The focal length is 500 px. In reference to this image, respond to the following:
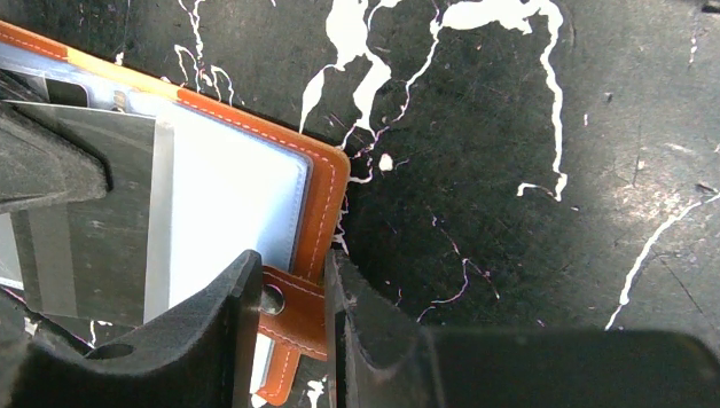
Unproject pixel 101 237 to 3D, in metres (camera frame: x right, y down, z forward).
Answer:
(-0.088, 0.012, 0.162)

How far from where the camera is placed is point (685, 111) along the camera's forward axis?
0.109 m

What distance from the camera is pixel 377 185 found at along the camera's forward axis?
0.138 meters

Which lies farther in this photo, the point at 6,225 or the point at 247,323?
the point at 6,225

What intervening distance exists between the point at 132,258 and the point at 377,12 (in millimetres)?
115

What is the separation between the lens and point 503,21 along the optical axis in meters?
0.113

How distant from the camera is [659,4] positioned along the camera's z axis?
0.338 ft

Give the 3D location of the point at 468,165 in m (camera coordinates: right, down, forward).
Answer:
(0.027, -0.010, 0.128)

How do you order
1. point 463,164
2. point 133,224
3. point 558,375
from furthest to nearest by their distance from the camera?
point 133,224, point 463,164, point 558,375

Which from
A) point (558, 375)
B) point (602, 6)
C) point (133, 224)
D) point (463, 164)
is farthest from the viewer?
point (133, 224)

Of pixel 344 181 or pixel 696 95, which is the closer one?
pixel 696 95

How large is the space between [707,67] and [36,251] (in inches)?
7.76

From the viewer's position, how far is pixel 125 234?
0.162 m

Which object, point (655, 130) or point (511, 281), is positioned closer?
point (655, 130)

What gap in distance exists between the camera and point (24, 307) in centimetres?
23.0

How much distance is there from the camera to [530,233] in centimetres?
13.0

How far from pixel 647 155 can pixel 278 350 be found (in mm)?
122

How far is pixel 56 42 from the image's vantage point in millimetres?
152

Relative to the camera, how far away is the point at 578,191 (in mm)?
122

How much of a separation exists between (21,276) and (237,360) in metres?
0.130

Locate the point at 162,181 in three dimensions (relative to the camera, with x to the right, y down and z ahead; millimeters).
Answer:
(-63, -7, 154)

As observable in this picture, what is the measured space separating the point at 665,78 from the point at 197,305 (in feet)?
0.349
